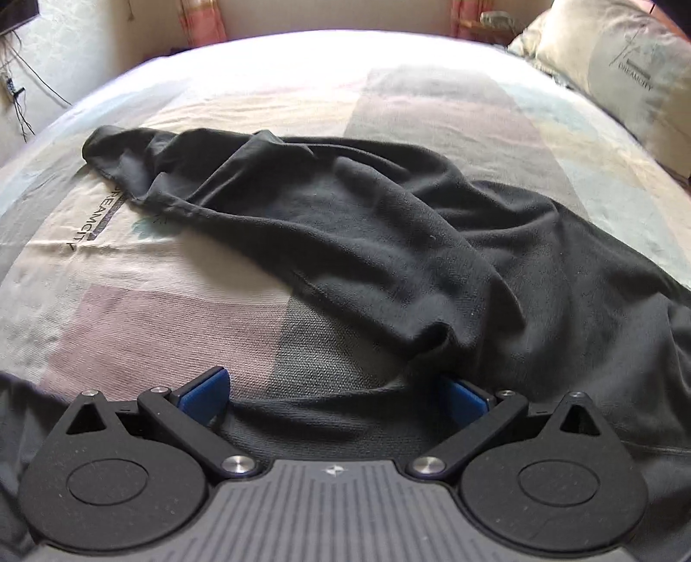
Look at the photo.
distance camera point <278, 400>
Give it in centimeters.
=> 14.1 centimeters
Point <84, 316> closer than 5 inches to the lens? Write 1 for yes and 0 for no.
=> 0
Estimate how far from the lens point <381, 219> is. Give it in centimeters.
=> 20.4 centimeters
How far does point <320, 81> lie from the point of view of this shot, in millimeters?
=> 420 millimeters
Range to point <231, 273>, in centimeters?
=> 19.6 centimeters
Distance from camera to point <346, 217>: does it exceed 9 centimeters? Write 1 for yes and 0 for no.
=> 1
